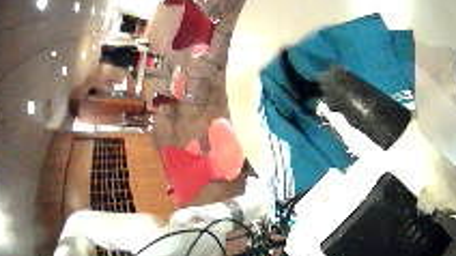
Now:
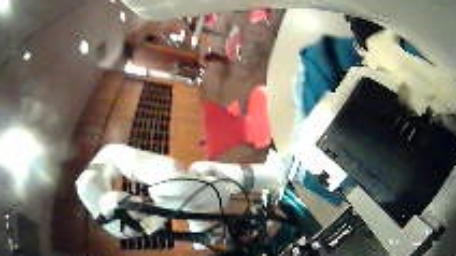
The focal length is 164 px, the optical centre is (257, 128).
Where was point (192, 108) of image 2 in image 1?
[149, 158]
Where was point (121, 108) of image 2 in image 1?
[75, 172]
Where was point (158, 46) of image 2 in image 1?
[102, 98]
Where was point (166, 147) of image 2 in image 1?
[131, 205]
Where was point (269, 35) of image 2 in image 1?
[213, 69]
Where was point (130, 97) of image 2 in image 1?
[82, 158]
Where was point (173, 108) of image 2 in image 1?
[129, 162]
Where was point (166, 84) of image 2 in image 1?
[117, 138]
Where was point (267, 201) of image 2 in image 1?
[261, 229]
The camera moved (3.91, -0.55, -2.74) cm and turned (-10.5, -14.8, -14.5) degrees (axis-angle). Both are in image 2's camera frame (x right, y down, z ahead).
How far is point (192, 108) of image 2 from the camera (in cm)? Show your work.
In image 1: (149, 158)
Lens distortion: too large to triangulate
Depth ≈ 417.0 cm
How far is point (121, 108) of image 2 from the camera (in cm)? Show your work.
In image 1: (75, 172)
Lens distortion: too large to triangulate
Depth ≈ 305.2 cm
